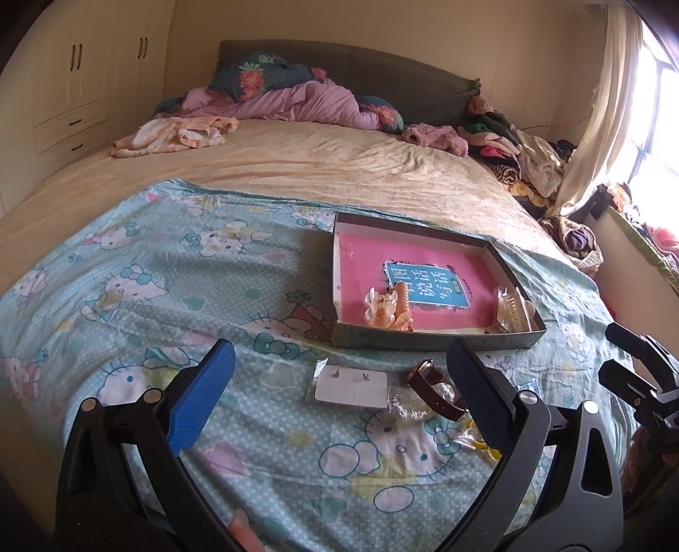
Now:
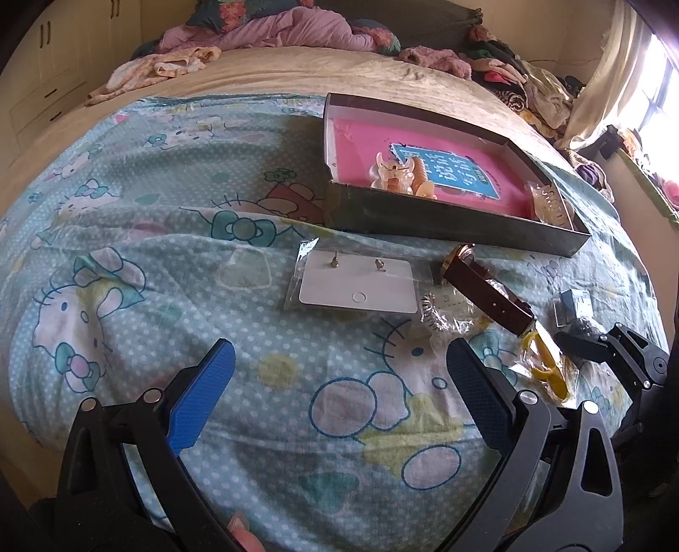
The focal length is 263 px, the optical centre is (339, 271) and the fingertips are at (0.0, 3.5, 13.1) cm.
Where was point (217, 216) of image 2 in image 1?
[258, 336]
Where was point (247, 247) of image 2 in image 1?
[281, 361]
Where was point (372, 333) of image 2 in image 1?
[359, 417]
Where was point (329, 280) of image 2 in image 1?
[333, 386]
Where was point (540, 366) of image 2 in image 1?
[478, 439]
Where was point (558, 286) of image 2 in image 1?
[509, 376]
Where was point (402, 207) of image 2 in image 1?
[385, 336]
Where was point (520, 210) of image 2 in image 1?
[486, 315]
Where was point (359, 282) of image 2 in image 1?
[352, 388]
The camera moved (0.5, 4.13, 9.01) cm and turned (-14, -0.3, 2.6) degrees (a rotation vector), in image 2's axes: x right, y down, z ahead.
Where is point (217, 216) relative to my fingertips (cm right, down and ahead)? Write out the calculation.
Same point in image 1: (258, 336)
Lens distortion: too large to triangulate
Estimated depth ≈ 15.3 cm
Right of the camera ≈ -7.9 cm
Down from the camera ≈ -3.5 cm
From the fingertips = (right, down, depth) - fingertips = (-7.9, -3.5, 15.3) - (0.0, 3.5, 13.1) = (-7.9, -7.0, 2.2) cm
Is that point where the fingertips would close? no
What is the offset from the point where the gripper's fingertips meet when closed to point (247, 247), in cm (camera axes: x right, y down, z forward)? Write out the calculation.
Same point in image 1: (281, 361)
Lens distortion: too large to triangulate
Estimated depth ≈ 14.9 cm
Right of the camera ≈ -5.5 cm
Down from the camera ≈ -1.4 cm
From the fingertips = (right, down, depth) - fingertips = (-5.5, -1.4, 14.9) - (0.0, 3.5, 13.1) = (-5.5, -4.9, 1.8) cm
Is that point where the fingertips would close? no
